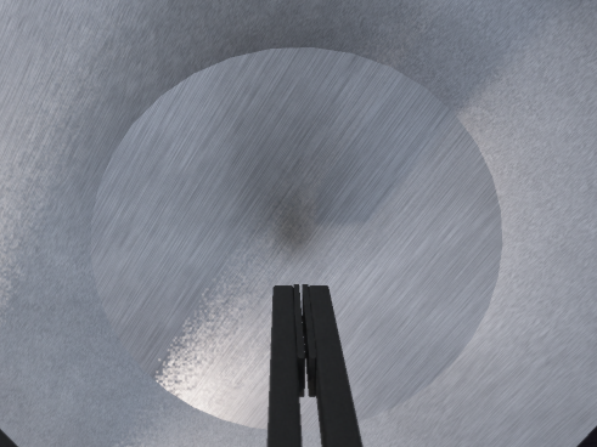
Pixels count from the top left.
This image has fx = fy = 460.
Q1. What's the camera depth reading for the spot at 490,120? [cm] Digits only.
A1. 16.0

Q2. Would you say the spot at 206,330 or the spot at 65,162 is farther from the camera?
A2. spot at 206,330

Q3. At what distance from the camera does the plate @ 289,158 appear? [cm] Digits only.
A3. 16.3

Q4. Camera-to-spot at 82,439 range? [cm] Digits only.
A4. 18.4

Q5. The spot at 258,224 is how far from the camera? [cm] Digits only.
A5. 17.0

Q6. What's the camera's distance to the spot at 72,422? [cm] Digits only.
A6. 18.2

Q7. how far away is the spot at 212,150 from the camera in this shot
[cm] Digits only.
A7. 16.1

